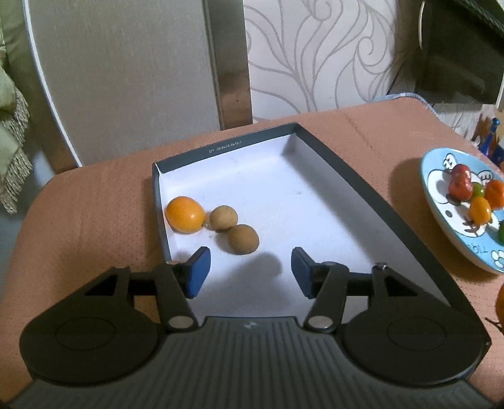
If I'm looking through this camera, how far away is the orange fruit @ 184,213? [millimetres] From where the picture was taken, the orange fruit @ 184,213 is about 196 mm away.
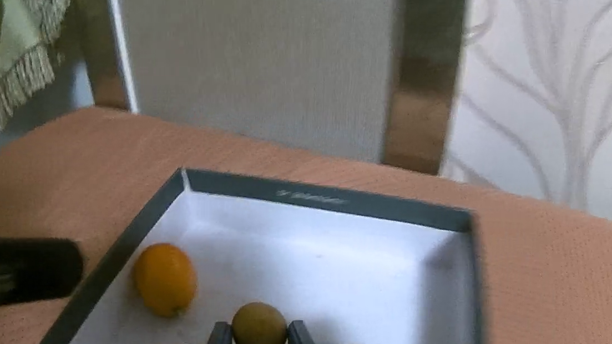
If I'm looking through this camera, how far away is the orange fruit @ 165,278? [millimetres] From where the picture was taken, the orange fruit @ 165,278 is about 198 mm away.
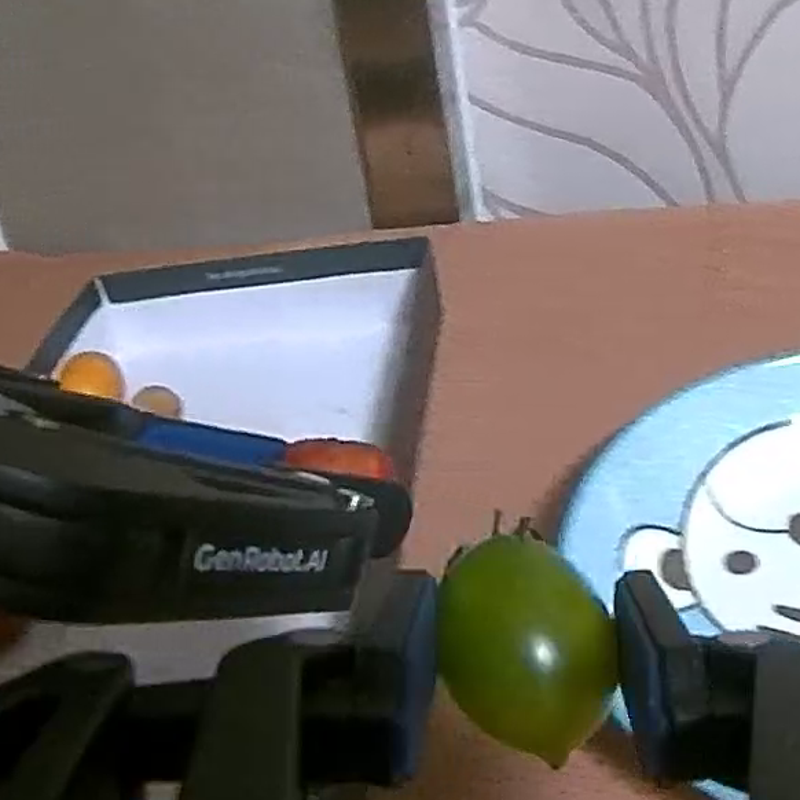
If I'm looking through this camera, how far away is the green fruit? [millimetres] From where the picture was taken, the green fruit is about 133 mm away.
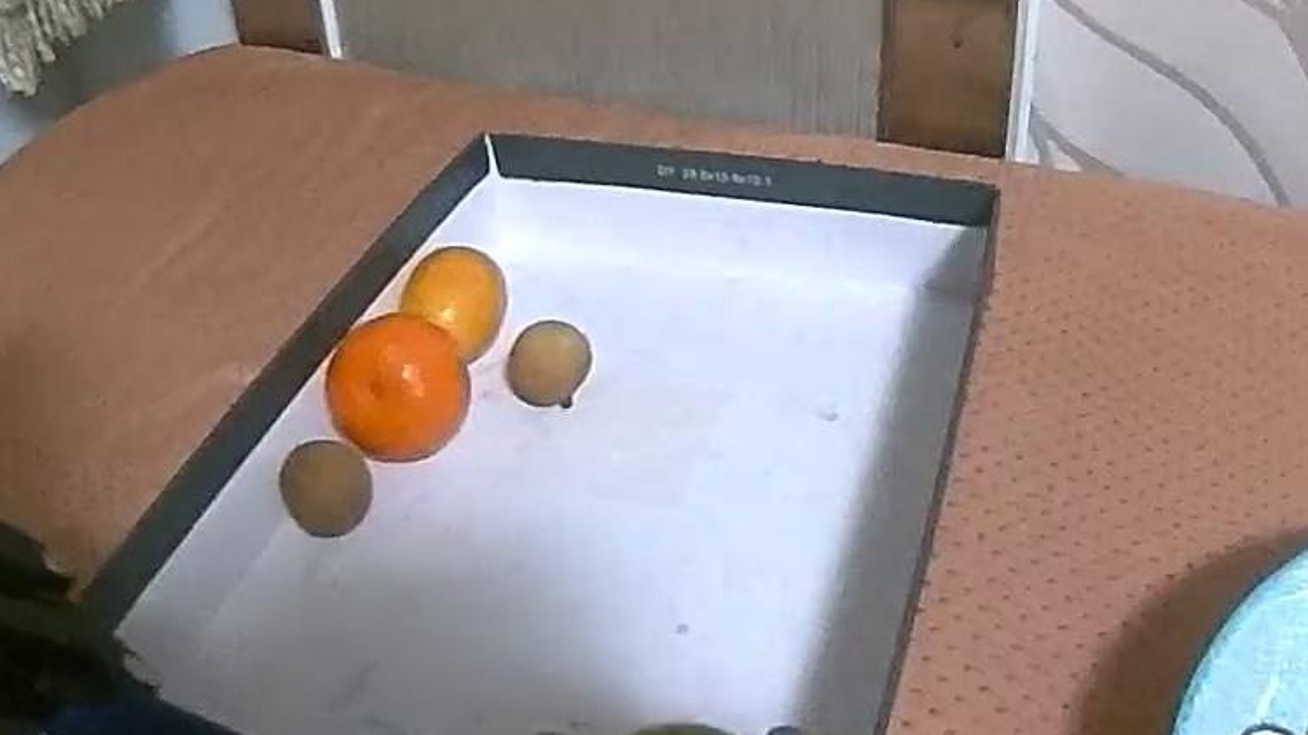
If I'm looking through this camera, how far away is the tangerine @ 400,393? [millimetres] From where the picture was taken, the tangerine @ 400,393 is about 338 mm away.
